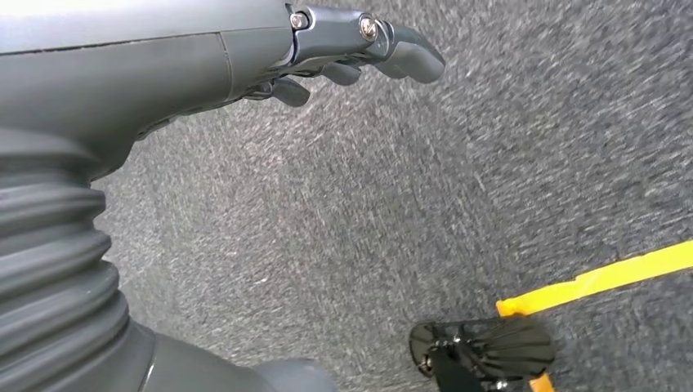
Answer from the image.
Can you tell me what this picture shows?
A dark grey robotic hand and ribbed sleeve are seen above a speckled grey carpet, with strips of yellow-orange tape and a black object at the bottom.
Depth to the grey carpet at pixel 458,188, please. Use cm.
53.2
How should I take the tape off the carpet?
Peel it slowly from one end.
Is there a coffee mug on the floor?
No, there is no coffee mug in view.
